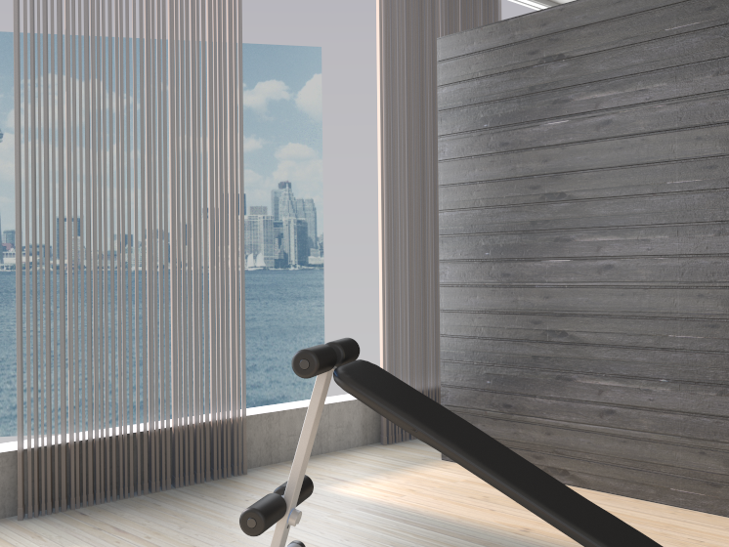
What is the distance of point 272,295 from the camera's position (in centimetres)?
3352

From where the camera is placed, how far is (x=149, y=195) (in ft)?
12.4

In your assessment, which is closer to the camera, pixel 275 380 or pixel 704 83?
pixel 704 83

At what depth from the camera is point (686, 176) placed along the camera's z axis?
11.4ft

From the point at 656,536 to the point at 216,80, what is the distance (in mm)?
2678

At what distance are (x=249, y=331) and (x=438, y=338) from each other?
1130 inches

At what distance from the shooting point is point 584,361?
381 centimetres

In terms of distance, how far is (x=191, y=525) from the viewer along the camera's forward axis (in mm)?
3300

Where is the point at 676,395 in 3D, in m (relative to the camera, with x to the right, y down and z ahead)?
(1.25, 0.49, 3.51)

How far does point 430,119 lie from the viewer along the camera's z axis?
5055 millimetres

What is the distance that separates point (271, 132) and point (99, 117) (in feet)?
99.7

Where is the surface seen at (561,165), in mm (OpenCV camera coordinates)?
(878, -482, 3885)

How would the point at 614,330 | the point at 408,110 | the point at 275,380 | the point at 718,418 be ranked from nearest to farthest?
the point at 718,418, the point at 614,330, the point at 408,110, the point at 275,380

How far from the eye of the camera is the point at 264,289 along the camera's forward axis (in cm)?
3346

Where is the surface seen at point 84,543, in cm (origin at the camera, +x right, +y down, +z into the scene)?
(-100, 96, 308)

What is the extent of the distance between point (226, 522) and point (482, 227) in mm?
1837

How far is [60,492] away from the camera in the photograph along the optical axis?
356cm

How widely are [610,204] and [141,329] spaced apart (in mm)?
30228

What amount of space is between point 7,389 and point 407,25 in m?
29.9

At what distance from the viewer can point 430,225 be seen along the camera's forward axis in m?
5.06

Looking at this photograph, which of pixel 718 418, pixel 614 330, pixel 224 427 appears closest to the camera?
pixel 718 418

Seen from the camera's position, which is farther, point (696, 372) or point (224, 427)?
point (224, 427)

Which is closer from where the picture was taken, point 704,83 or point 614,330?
point 704,83
